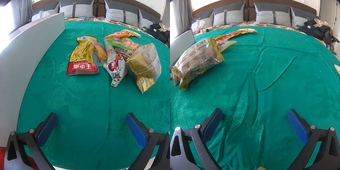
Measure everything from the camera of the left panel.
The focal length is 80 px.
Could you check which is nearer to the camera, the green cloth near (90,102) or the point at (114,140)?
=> the point at (114,140)
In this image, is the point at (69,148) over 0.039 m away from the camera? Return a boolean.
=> true
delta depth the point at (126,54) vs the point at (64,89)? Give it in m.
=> 0.036 m
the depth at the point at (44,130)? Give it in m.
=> 0.071 m
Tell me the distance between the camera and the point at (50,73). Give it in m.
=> 0.163 m
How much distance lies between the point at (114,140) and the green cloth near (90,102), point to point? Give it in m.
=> 0.071 m
